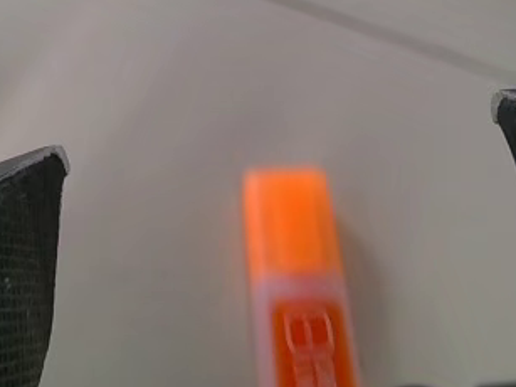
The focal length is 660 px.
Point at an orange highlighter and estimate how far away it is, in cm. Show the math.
Position in the image: (296, 283)
Opposite edges: (251, 295), (345, 283)
Apparent span = sqrt((345 - 251)**2 + (295 - 283)**2) = 95 px
Real span ~ 2.8 cm
Distance from the camera = focal length * real span / apparent span = 660 * 2.8 / 95 = 19.5 cm
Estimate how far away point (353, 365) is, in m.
0.18
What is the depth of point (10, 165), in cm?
9.1
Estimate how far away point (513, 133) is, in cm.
9.9
